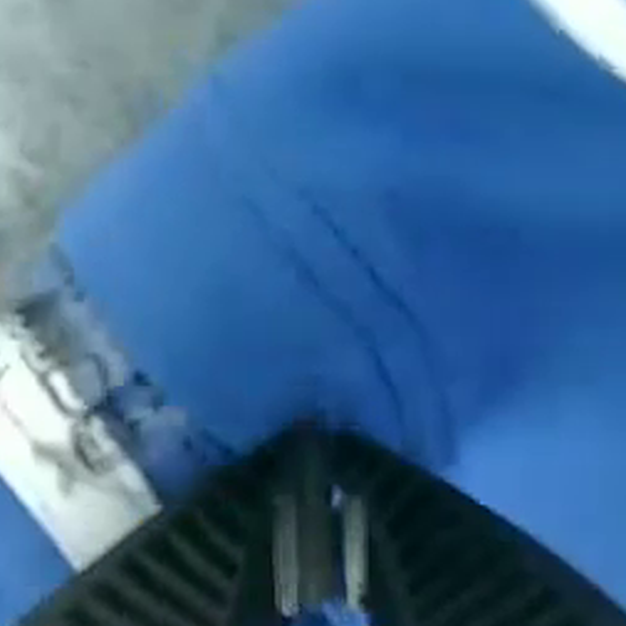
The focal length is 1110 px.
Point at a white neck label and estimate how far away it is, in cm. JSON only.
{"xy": [43, 419], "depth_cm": 11.2}
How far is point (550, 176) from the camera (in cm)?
11.5
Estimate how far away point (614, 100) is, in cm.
11.3
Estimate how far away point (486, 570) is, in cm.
10.4
